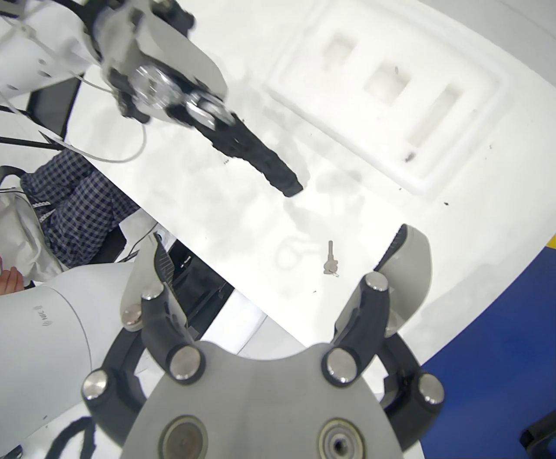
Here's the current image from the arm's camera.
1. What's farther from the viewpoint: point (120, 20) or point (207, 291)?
point (207, 291)
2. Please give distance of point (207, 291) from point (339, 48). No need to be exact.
86 cm
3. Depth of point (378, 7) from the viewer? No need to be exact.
27 cm
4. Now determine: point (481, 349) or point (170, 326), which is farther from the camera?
point (481, 349)
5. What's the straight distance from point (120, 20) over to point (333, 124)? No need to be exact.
28 cm
